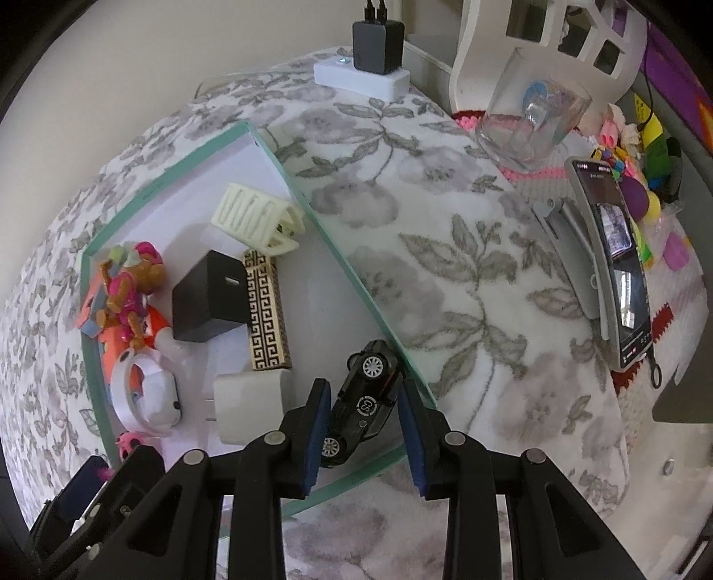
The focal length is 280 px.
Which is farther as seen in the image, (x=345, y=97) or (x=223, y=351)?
(x=345, y=97)

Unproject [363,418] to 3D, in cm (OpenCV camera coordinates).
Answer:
(0.1, 4.9, 12.4)

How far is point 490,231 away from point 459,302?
64mm

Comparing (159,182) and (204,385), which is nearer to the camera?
(204,385)

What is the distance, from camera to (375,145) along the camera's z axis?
0.686 feet

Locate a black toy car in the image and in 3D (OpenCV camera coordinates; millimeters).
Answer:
(368, 397), at (3, 39, 125)

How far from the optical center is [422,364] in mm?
158

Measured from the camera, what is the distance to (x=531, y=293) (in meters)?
0.17

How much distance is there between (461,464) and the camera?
6.3 cm

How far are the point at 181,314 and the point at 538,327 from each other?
0.754ft

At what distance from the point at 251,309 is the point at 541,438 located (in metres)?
0.20

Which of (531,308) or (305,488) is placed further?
(531,308)

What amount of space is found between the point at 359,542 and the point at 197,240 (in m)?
0.25

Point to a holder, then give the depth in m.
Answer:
(575, 262), 0.169 m

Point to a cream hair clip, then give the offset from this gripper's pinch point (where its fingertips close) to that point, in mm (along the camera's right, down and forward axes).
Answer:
(259, 219), offset (-55, -87, 3)

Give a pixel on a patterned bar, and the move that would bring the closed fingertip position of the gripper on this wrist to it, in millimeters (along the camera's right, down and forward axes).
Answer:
(265,312), offset (-56, -37, 23)

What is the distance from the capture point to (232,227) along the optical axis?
13.7 centimetres

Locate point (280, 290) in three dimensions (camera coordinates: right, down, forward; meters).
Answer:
(-0.052, -0.016, 0.172)

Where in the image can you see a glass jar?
(530, 121)

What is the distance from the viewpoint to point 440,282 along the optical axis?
0.561 ft

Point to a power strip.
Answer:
(361, 76)

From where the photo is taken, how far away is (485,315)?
16.4 cm

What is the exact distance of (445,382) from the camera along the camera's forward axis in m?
0.15
